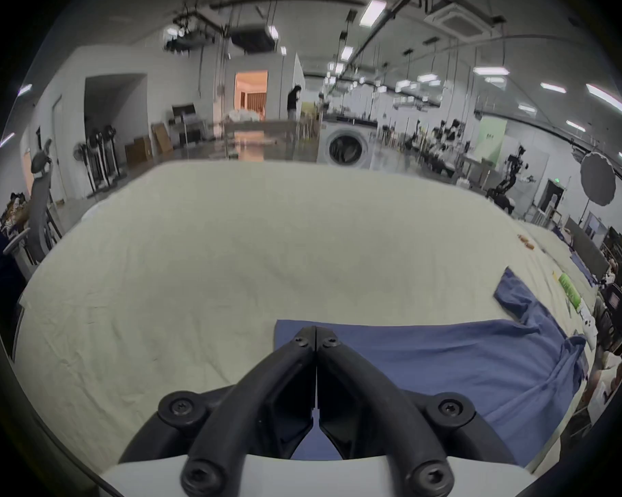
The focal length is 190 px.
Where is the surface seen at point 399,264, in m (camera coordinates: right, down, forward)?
(0.163, 0.031, 0.331)

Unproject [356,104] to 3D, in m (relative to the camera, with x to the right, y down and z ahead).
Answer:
(1.777, -5.695, 6.124)

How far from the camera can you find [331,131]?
169.8cm

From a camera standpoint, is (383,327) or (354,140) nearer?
(383,327)

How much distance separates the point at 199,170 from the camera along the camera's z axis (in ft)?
2.223

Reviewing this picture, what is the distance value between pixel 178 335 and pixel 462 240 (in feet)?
2.113

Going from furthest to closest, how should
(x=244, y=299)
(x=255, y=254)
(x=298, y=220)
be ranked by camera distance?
1. (x=298, y=220)
2. (x=255, y=254)
3. (x=244, y=299)

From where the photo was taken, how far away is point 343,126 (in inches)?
65.32

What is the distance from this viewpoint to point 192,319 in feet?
0.687

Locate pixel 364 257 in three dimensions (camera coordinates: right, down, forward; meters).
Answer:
(0.096, 0.016, 0.341)

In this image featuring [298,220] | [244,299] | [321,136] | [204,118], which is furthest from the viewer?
[204,118]

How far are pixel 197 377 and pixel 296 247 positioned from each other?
254mm

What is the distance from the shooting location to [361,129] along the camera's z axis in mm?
1674

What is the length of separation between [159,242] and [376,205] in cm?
55.2

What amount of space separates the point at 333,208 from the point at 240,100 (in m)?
7.325

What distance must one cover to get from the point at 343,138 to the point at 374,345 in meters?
2.063

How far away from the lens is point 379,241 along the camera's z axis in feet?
1.264

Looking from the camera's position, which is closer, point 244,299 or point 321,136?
point 244,299

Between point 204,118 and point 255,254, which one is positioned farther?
point 204,118

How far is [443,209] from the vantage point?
1.917 ft

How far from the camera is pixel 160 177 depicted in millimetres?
613

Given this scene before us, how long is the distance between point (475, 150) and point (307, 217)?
618.6 cm

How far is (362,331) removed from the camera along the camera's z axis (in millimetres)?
185
